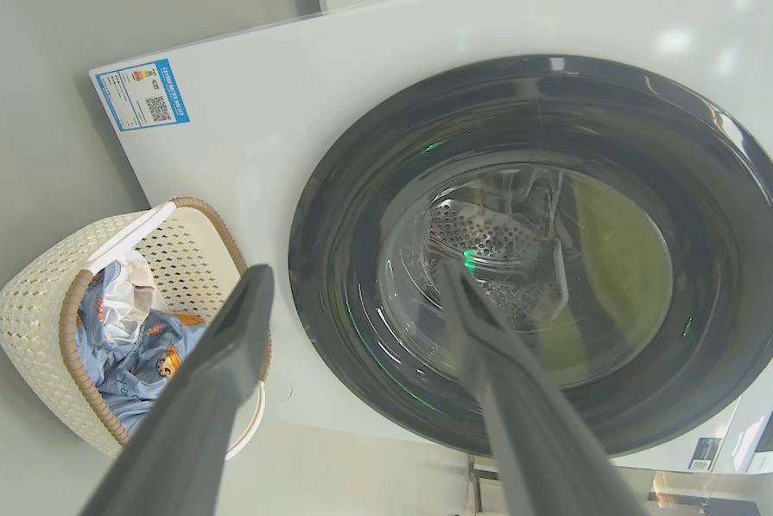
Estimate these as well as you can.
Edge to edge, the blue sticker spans 6.4 centimeters.
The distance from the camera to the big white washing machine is 35.1 centimeters.
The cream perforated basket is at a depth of 50.1 centimeters.
